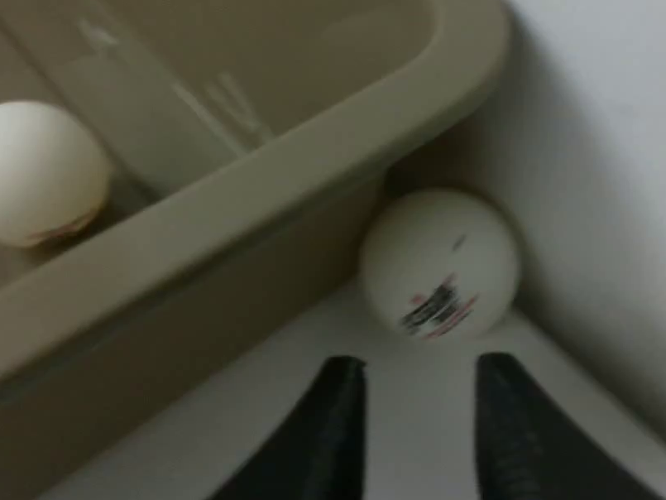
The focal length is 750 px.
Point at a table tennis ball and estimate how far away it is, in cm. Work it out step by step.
Location: (26, 165)
Edges: (3, 102), (45, 240)
Apparent size = √((45 - 3)² + (240 - 102)²) = 144 px
Actual size ≈ 3.8 cm
Depth = focal length × actual size / apparent size = 750 × 3.8 / 144 = 19.8 cm
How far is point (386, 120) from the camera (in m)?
0.119
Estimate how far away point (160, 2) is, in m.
0.253
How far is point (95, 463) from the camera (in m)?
0.181
